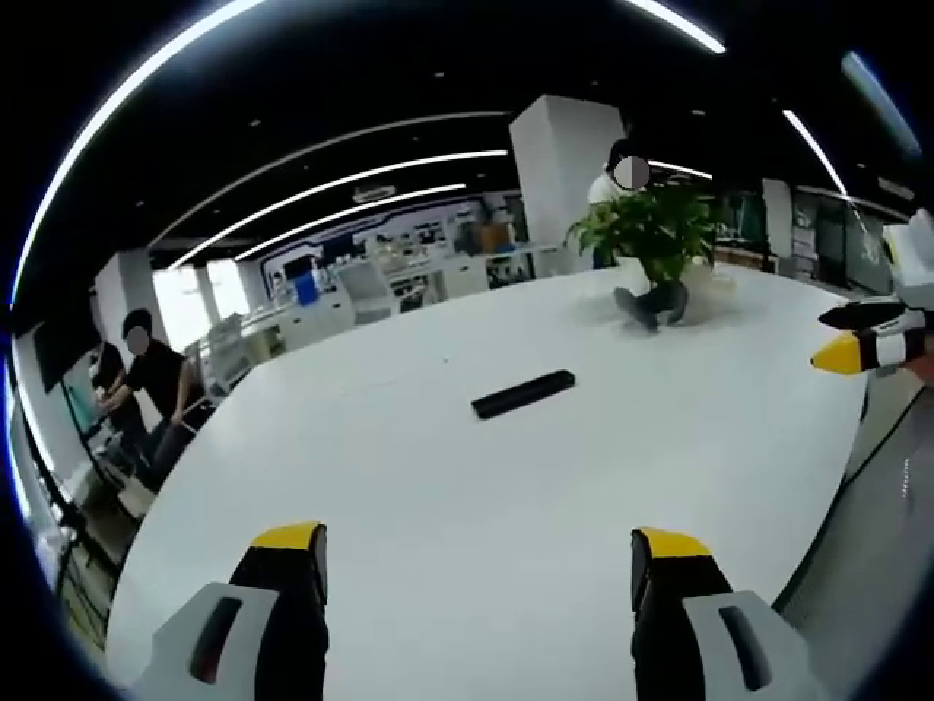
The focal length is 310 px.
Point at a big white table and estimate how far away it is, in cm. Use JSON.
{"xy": [438, 497], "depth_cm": 29.0}
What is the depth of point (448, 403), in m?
0.452
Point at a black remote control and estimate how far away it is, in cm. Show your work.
Pixel: (523, 396)
Opposite edges: (476, 411), (574, 375)
Size in the image = sqrt((574 - 476)^2 + (411 - 375)^2) = 104 px
Real size: about 15.0 cm
Distance = focal length * real size / size in the image = 310 * 15.0 / 104 = 44.7 cm
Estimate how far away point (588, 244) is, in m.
0.608
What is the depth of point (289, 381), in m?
0.698
